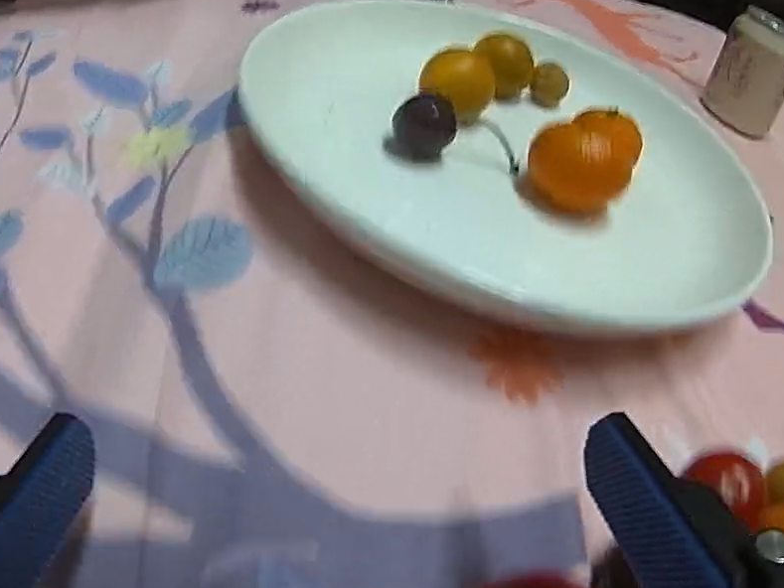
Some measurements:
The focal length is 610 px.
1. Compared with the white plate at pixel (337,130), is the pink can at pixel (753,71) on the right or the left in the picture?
Right
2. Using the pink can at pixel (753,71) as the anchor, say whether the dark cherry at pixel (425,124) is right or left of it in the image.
Left
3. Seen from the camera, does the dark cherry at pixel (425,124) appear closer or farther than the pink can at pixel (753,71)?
Closer
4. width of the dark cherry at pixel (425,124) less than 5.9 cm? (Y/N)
Y
